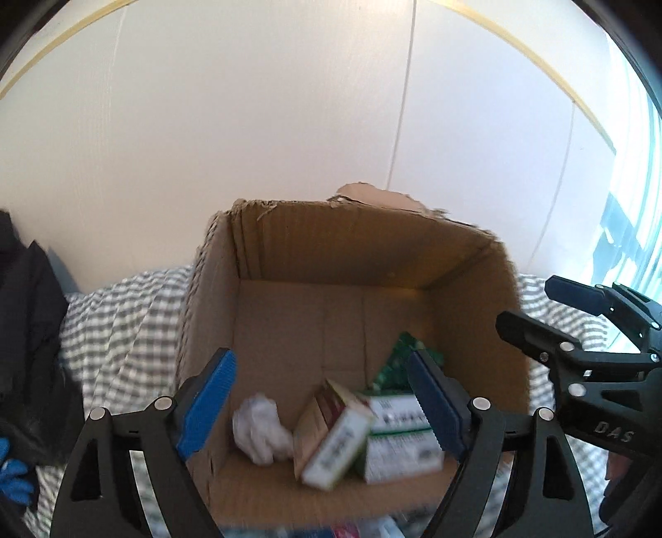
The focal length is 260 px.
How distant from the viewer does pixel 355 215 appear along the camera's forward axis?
0.624 ft

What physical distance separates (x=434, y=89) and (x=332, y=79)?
0.130m

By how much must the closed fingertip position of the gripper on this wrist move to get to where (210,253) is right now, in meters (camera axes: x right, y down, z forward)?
(-0.072, -0.052, 0.022)

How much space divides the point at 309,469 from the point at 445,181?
1.218 ft

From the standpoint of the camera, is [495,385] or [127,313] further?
[127,313]

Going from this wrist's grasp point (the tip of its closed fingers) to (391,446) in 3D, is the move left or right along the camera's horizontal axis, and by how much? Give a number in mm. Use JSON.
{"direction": "right", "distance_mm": 52}

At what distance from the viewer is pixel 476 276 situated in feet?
0.763

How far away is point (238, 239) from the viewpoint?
0.203 m

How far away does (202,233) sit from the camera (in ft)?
1.044

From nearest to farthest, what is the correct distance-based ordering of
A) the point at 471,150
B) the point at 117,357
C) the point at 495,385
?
the point at 495,385
the point at 117,357
the point at 471,150

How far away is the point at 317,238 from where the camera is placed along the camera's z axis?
8.46 inches

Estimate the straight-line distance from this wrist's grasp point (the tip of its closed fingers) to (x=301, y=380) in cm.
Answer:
14.1

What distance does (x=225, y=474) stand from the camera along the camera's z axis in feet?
0.516

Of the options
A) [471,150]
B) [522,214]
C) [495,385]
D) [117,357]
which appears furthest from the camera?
[522,214]

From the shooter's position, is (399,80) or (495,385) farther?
(399,80)

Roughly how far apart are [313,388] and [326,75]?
345mm

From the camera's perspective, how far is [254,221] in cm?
18.6

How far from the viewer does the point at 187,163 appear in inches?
10.15

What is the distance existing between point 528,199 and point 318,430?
0.486m

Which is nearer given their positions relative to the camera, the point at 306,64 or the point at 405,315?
the point at 306,64

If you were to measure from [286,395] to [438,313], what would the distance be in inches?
8.04

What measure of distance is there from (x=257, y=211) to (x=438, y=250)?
0.170 meters

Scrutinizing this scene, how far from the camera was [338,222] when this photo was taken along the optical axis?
0.645 ft

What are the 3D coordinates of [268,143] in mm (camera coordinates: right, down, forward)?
(-63, -159, 263)

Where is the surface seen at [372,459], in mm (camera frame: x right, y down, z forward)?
(37, 132, 152)

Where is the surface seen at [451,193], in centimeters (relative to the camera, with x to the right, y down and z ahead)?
(18.9, -12.7, 32.6)

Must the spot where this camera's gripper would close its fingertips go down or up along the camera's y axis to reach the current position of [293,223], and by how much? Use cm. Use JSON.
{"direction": "up", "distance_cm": 7.8}
